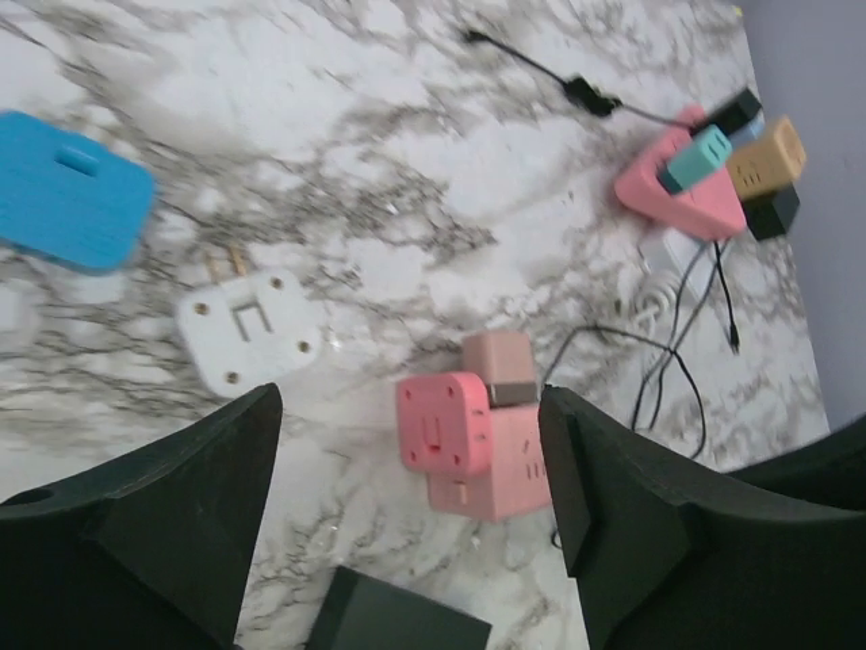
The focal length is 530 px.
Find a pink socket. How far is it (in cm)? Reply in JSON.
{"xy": [474, 440], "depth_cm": 27.6}
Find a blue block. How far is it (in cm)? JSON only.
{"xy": [68, 190], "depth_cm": 22.7}
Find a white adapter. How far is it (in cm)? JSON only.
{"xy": [251, 325], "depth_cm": 26.5}
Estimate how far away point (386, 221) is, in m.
0.341
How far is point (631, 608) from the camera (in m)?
0.088
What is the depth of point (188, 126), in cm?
27.7
